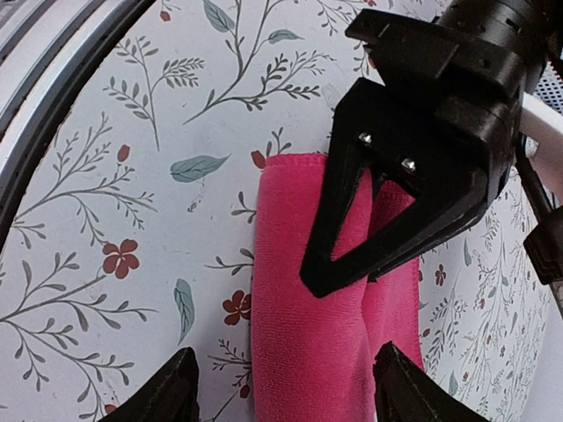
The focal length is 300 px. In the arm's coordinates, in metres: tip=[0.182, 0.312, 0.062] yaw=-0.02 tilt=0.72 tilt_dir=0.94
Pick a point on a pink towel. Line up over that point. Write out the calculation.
Pink towel: pixel (299, 325)
Where the gripper would land: (246, 333)
Gap right in the picture ≈ 0.015 m
Gap up in the picture ≈ 0.007 m
Picture right, in the arm's axes = (cos(yaw), sin(yaw)) = (cos(-0.02), sin(-0.02)) = (1.000, -0.020)
Picture up, in the arm's axes = (-sin(yaw), cos(yaw)) = (0.020, 1.000)
Move = gap right × picture right + gap up × picture up = 0.015 × (1.000, -0.020) + 0.007 × (0.020, 1.000) = (0.015, 0.007) m
Target = tip + move = (0.182, 0.312) + (0.015, 0.007) = (0.197, 0.319) m
Length of the move = √(0.015² + 0.007²) = 0.017 m
Lined up already (within 0.02 m)? 0.017 < 0.02, so yes
